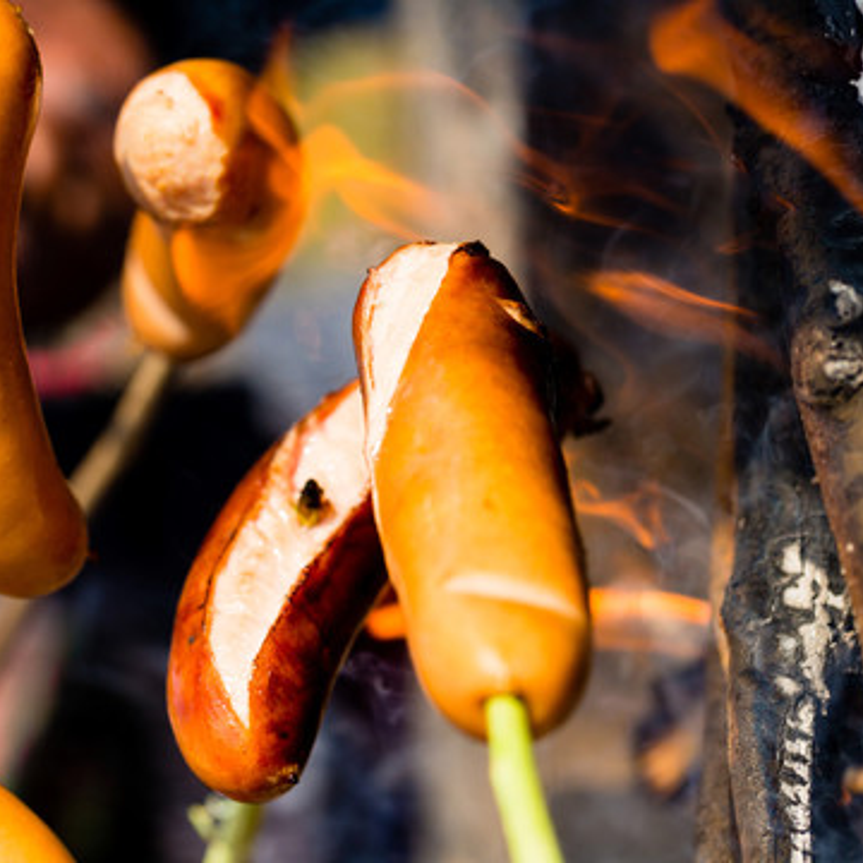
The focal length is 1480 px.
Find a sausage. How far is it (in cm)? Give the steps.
Position in the image: (473, 483)
Edges: (425, 243), (535, 732)
Size in pixels = √((535 − 425)² + (732 − 243)²) = 501 px
Physical size ≈ 9.5 cm
Distance = focal length × physical size / size in pixels = 1480 × 9.5 / 501 = 28.1 cm
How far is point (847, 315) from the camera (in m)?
0.293
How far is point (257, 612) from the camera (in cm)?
34.1
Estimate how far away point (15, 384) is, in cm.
33.7
